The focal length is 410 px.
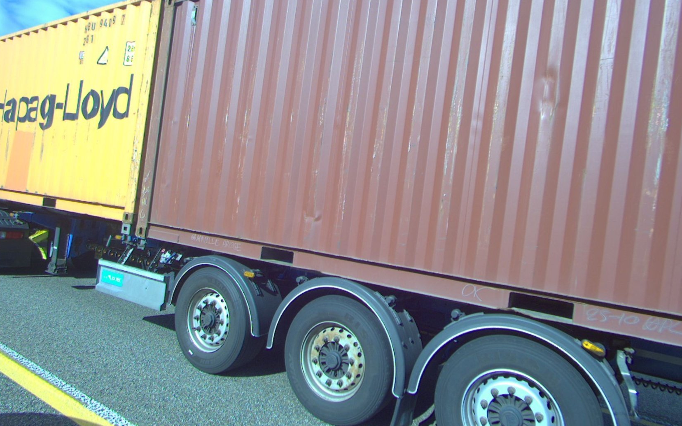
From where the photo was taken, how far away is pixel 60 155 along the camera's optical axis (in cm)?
551

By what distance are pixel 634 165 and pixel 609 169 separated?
0.13m

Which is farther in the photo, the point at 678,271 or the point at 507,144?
the point at 507,144

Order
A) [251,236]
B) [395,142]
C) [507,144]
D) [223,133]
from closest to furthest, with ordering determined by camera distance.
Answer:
1. [507,144]
2. [395,142]
3. [251,236]
4. [223,133]

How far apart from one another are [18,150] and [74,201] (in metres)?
1.77

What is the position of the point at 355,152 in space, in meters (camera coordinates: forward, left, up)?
(3.16, -0.11, 0.45)

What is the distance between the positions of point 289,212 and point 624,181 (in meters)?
2.35

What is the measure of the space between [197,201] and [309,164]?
140 cm

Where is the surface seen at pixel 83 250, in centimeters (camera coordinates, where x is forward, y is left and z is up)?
(642, 410, -58)

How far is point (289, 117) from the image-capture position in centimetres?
357

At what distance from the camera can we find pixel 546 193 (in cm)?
250

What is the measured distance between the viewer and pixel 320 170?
11.1ft

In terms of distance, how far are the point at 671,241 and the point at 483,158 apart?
3.58 feet

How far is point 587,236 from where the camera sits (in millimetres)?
2371

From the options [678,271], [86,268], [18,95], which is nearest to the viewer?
[678,271]

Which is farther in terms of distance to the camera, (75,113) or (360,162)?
(75,113)

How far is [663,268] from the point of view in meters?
2.16

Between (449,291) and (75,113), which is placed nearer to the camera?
(449,291)

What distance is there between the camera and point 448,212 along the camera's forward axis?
2784mm

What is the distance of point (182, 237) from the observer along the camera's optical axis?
4.13 m

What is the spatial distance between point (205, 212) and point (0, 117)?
5.05 meters

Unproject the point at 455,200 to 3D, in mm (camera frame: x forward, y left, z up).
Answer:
(2742, -770, 79)

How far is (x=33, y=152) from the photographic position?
592 centimetres
